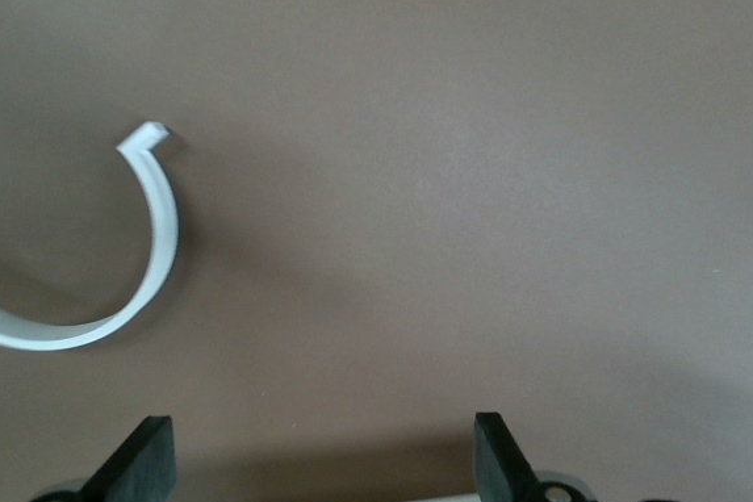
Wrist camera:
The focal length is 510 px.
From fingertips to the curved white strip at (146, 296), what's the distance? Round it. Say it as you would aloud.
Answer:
twenty-one centimetres
